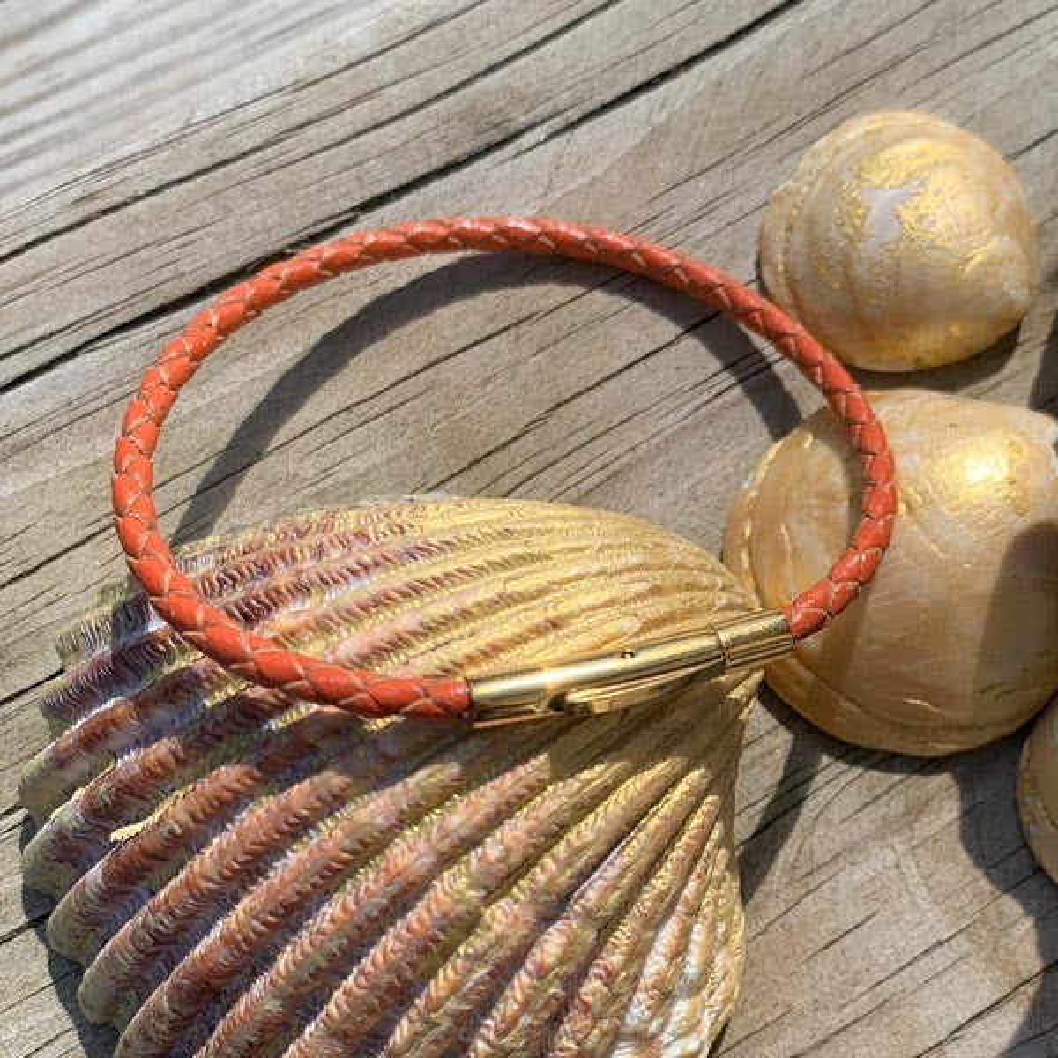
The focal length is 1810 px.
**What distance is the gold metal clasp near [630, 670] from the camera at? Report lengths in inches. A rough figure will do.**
6 inches.

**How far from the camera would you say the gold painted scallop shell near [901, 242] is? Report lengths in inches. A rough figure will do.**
The gold painted scallop shell near [901, 242] sits about 7 inches away.

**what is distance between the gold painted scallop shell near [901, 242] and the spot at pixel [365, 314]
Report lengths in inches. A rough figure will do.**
~2 inches

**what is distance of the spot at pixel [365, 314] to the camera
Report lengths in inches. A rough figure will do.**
It's 7 inches away.

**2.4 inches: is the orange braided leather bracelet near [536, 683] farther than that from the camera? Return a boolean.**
True

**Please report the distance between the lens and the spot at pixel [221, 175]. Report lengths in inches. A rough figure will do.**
Looks like 7 inches.

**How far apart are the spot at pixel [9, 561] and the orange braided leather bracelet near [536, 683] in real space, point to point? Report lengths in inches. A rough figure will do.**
That's roughly 2 inches.

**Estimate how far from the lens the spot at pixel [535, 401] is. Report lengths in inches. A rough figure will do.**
About 7 inches.

